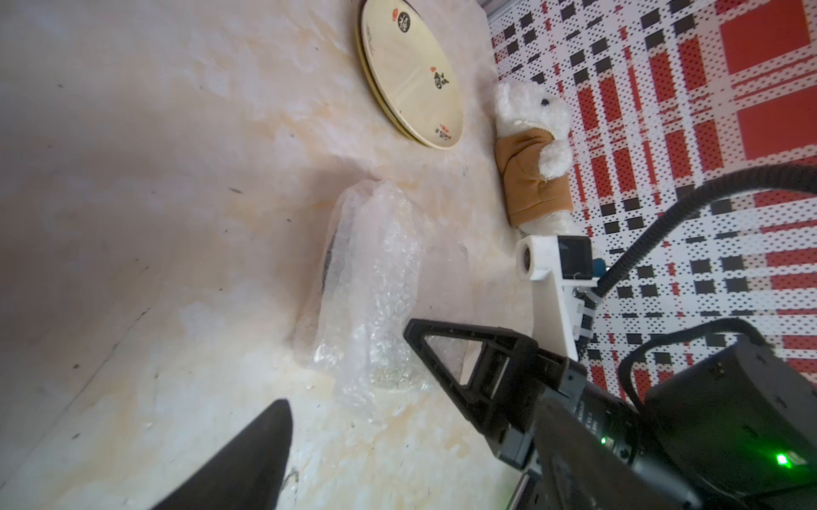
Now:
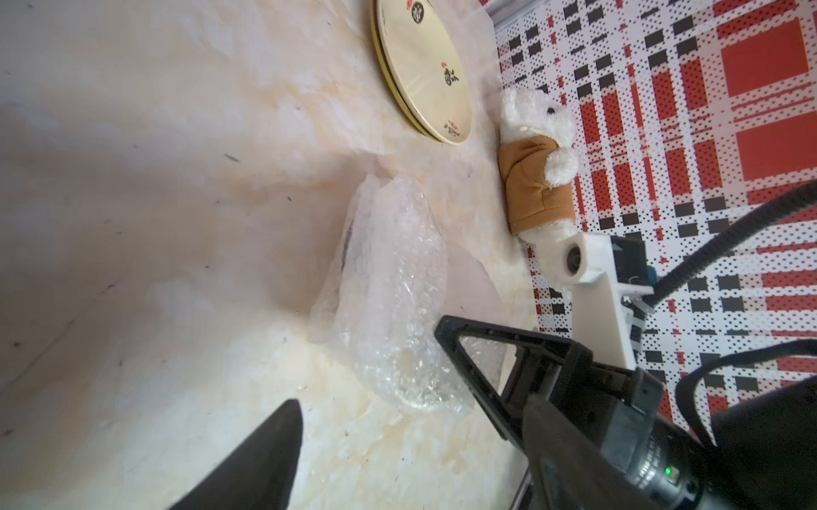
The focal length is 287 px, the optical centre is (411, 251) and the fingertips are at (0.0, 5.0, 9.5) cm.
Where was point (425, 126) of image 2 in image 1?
[414, 135]
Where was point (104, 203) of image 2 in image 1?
[131, 244]
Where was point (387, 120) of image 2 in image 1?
[378, 133]
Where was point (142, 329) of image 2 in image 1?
[171, 347]
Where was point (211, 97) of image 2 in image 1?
[213, 139]
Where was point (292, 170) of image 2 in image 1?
[290, 193]
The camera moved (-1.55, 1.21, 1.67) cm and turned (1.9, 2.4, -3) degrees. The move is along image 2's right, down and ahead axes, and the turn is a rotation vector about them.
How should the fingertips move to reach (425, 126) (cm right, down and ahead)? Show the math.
In image 1: (414, 135)
Lens distortion: small
Without the rotation = (414, 135) rotated by (-1.9, -2.4, 3) degrees = (408, 146)
Disparity in y = 146 - 126 = 20 px
Pixels from centre = 146 - 251 = -105 px
Depth = (focal length × move down - pixels from centre × move ahead) / disparity = (287 × 1.21 - (-105) × 1.67) / 20 = (347.27 - (-175.35)) / 20 = 522.62 / 20 = 26.1 cm
Right of the camera ≈ 1.3 cm
Down from the camera ≈ -10.7 cm
From the fingertips = (right, down, depth) - fingertips = (1.3, -10.7, 26.1) - (0.0, 5.0, 9.5) = (1.3, -15.7, 16.6) cm
Between the fingers? no
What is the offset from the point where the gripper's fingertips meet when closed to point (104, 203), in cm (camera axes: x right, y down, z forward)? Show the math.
In image 1: (131, 244)
Lens distortion: small
Without the rotation = (131, 244) rotated by (-1.9, -2.4, 3) degrees = (107, 238)
Disparity in y = 238 - 203 = 35 px
Pixels from centre = 238 - 251 = -13 px
Depth = (focal length × move down - pixels from centre × move ahead) / disparity = (287 × 1.21 - (-13) × 1.67) / 35 = (347.27 - (-21.71)) / 35 = 368.98 / 35 = 10.5 cm
Right of the camera = (x - centre x) × depth / focal length = (104 - 411) × 10.5 / 287 = -11.2 cm
Down from the camera = (y - centre y) × depth / focal length = (203 - 251) × 10.5 / 287 = -1.8 cm
From the fingertips = (right, down, depth) - fingertips = (-11.2, -1.8, 10.5) - (0.0, 5.0, 9.5) = (-11.2, -6.8, 1.0) cm
Between the fingers? no
